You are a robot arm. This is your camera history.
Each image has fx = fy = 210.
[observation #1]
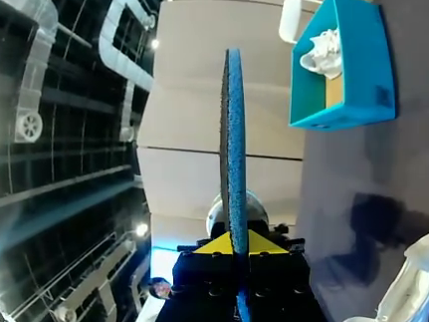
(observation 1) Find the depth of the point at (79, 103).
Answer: 3.72 m
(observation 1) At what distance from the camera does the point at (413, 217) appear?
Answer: 0.24 m
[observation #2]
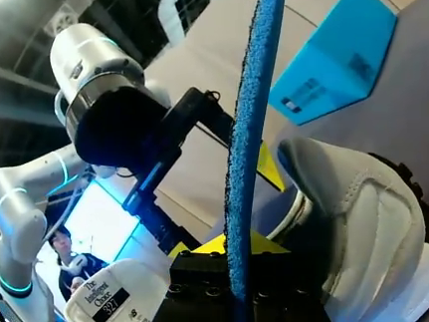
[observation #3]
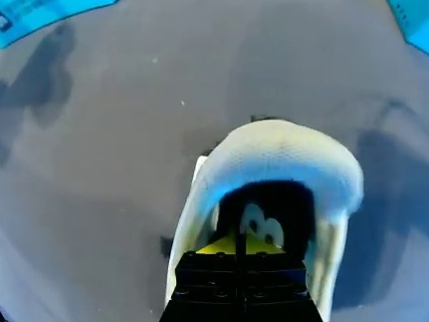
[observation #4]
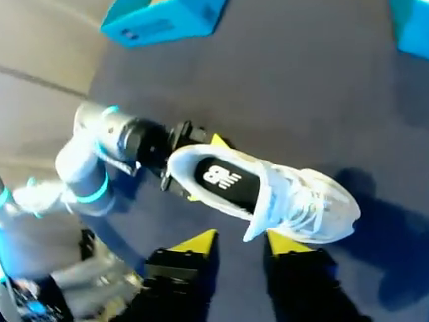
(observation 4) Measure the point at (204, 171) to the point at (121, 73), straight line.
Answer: 0.50 m
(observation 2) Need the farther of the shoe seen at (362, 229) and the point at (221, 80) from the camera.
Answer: the point at (221, 80)
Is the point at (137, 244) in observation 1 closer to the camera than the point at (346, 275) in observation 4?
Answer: no
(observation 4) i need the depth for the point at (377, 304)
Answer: 0.22 m
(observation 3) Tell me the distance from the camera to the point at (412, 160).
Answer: 0.15 m
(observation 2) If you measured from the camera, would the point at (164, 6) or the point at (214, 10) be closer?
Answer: the point at (214, 10)
